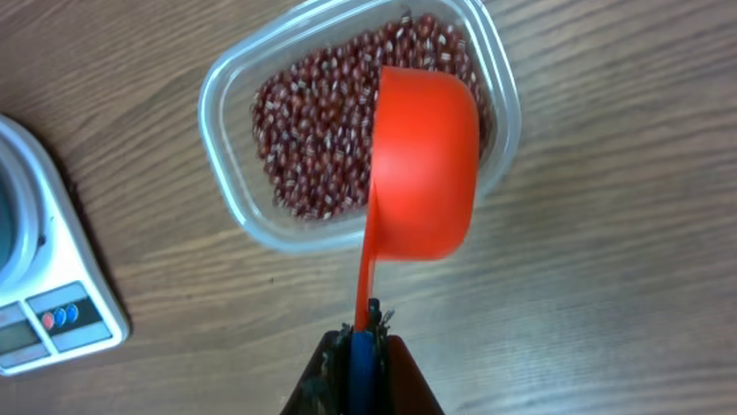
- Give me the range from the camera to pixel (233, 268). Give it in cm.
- 33.1 cm
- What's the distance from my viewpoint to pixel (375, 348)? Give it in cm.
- 8.3 cm
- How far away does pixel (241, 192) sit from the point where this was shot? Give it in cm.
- 24.0 cm
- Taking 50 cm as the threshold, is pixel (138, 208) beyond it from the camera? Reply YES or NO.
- NO
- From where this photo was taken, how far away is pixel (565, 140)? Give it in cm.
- 25.5 cm
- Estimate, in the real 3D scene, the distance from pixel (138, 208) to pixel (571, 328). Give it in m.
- 0.331 m
